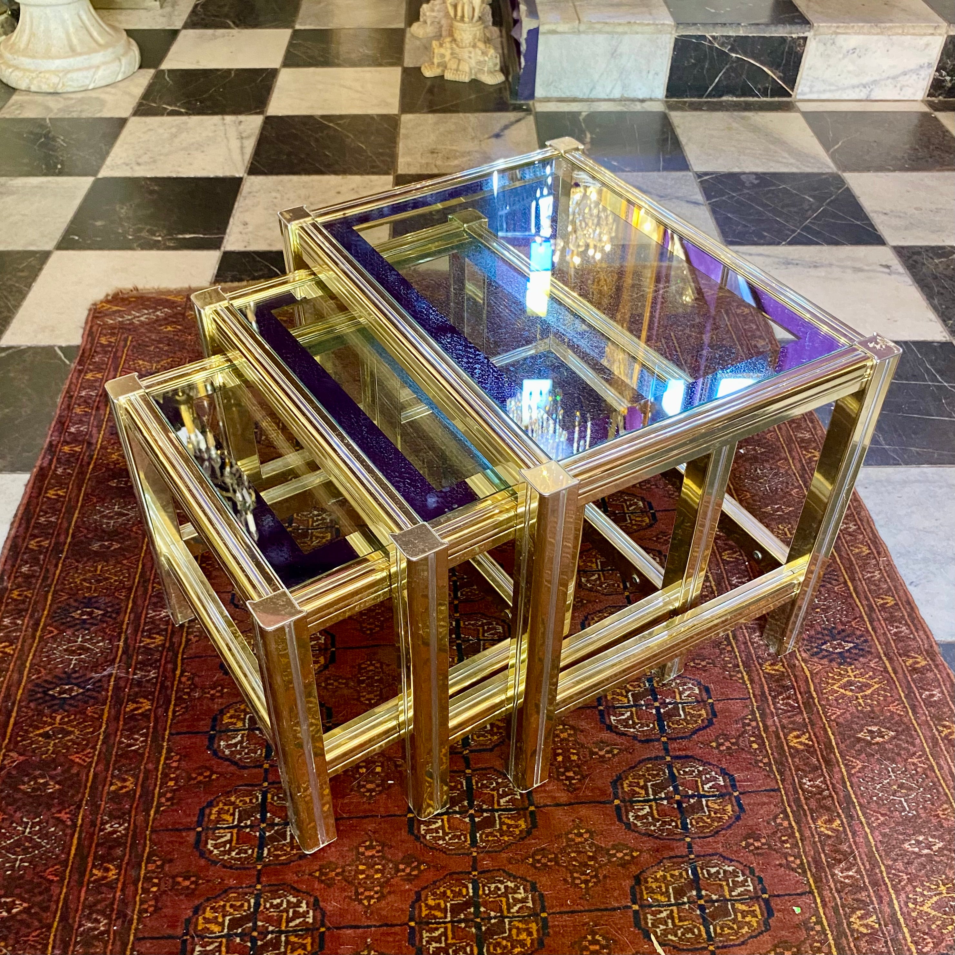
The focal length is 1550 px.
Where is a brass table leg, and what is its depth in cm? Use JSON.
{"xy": [542, 615], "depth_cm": 154.1}
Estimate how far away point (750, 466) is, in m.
2.146
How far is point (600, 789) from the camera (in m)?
1.713
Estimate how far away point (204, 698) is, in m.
1.803
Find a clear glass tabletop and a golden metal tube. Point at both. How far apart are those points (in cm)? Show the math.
Clear glass tabletop: pixel (575, 303), depth ≈ 168.5 cm
Golden metal tube: pixel (474, 673), depth ≈ 166.6 cm
Gap across the image ≈ 41.5 cm
Depth gap = 168.5 - 166.6 = 1.9 cm
Total distance = sqrt(gap across the image^2 + depth gap^2) = sqrt(41.5^2 + 1.9^2) = 41.5 cm
